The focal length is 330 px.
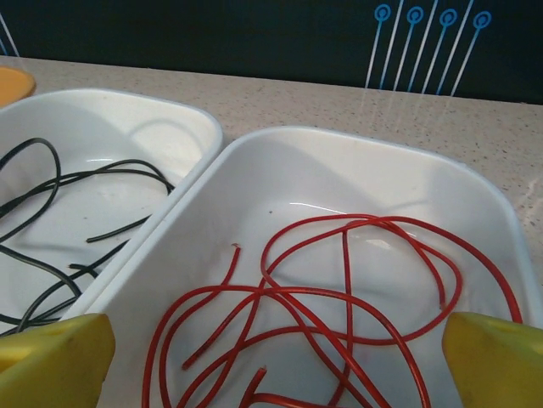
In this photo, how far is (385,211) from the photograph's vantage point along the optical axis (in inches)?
9.29

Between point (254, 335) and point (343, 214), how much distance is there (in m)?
0.111

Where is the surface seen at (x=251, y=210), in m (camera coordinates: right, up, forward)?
(-0.015, -0.002, 0.243)

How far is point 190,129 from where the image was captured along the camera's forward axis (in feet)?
0.801

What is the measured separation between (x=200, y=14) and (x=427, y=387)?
17.39 inches

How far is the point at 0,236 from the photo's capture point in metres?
0.226

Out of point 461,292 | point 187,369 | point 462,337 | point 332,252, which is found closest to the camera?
point 462,337

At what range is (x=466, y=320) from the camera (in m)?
0.084

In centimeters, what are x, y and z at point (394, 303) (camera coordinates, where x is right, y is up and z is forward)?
(7.3, -5.7, 19.8)

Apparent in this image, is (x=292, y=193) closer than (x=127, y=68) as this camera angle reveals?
Yes

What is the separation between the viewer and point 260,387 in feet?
0.531

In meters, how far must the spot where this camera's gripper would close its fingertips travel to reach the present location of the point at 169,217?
0.088

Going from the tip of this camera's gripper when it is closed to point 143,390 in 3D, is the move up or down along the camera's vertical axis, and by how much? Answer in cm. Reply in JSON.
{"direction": "down", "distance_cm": 4.4}

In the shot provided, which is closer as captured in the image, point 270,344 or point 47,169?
point 270,344

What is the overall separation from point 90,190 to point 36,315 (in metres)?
0.108

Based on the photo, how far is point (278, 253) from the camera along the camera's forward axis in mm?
223

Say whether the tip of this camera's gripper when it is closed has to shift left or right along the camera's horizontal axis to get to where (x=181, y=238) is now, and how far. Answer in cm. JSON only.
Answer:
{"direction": "left", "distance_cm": 4.7}

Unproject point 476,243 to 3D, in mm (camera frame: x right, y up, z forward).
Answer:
(116, -21, 187)

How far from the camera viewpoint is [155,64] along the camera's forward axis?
460 millimetres

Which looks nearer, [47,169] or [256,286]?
[256,286]

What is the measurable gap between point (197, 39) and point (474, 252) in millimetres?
409

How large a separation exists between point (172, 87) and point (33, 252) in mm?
266

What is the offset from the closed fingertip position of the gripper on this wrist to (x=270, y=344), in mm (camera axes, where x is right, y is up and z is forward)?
(-3, -39, 84)

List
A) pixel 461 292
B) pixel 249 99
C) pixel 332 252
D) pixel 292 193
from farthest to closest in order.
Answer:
pixel 249 99 → pixel 292 193 → pixel 332 252 → pixel 461 292

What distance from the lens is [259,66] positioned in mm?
441

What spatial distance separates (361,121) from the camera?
0.364 m

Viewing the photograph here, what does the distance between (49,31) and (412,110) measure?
49.0 cm
